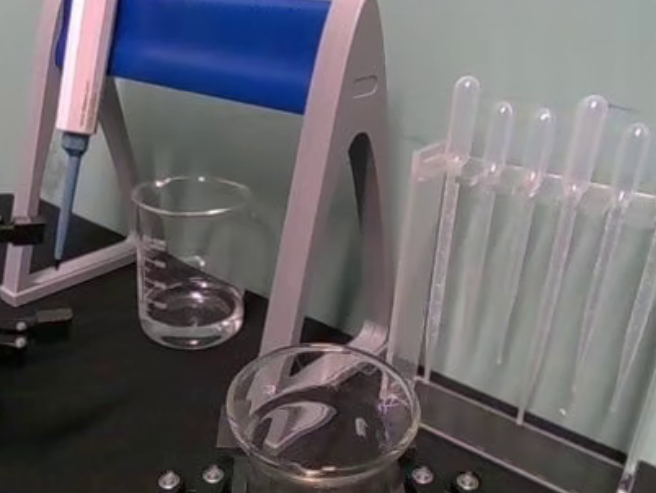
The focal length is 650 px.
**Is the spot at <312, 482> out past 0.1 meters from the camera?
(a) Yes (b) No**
a

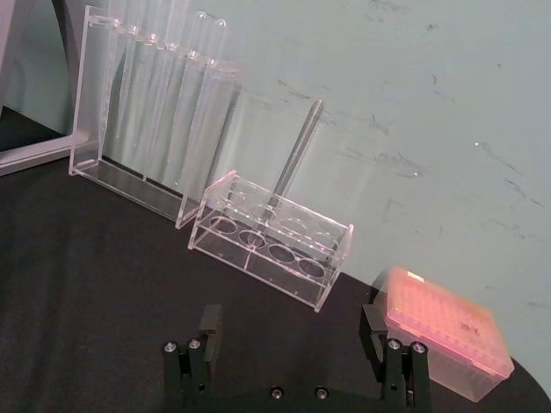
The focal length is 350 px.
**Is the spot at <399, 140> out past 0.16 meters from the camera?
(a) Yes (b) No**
a

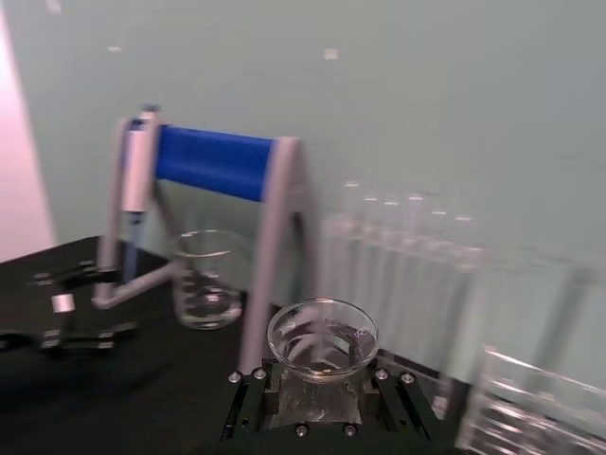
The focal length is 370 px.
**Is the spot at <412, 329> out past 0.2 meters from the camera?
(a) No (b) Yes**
b

